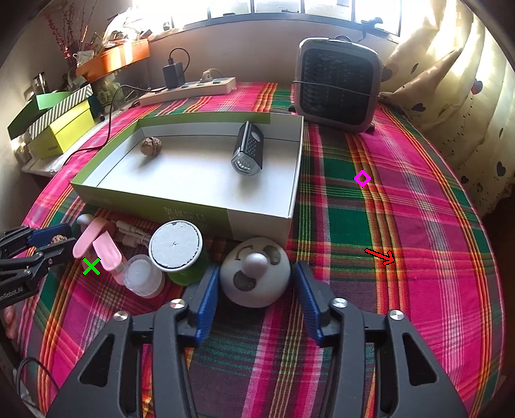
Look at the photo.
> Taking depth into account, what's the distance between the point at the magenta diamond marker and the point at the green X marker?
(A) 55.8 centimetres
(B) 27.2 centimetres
B
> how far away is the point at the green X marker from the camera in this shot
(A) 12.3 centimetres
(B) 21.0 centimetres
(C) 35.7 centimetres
A
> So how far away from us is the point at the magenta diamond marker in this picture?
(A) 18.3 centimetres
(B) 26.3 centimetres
A
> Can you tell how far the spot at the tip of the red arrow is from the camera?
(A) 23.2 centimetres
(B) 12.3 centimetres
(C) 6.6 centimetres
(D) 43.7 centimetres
B
